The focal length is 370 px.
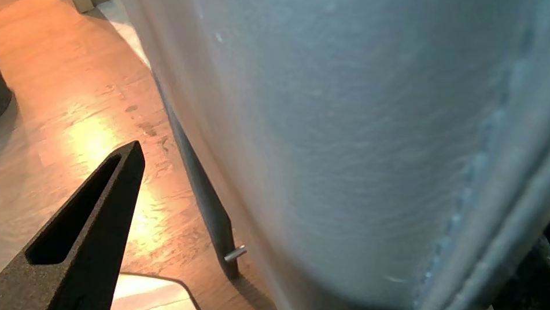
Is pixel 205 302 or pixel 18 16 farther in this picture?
pixel 18 16

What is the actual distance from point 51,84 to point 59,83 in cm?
3.5

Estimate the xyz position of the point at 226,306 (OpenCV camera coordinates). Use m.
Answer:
(-0.094, 0.300, 0.727)

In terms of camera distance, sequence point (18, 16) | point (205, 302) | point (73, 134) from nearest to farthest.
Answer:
point (205, 302)
point (73, 134)
point (18, 16)

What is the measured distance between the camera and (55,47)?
4.815 ft

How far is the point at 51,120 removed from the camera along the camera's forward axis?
46.03 inches

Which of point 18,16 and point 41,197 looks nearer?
point 41,197

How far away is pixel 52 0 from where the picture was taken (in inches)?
69.31

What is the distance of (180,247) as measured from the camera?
822mm

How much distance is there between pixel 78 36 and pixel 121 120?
0.632m

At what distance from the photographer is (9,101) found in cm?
127.9

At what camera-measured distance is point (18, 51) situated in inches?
58.63

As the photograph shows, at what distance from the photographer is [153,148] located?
102.6 cm

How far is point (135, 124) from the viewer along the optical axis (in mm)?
1102

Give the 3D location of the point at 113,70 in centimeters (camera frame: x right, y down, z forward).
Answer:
(-57.1, -29.8, 129.8)

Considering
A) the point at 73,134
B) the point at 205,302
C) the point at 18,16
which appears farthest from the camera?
the point at 18,16

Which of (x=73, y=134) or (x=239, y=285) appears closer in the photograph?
(x=239, y=285)

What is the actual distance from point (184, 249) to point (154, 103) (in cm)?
53.2

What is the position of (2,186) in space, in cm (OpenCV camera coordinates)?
(-76.2, 8.7, 100.8)

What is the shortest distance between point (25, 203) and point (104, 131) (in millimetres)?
288

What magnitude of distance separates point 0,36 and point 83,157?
3.366 feet

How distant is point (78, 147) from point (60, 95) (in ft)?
1.004

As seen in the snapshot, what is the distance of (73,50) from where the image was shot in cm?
143.5
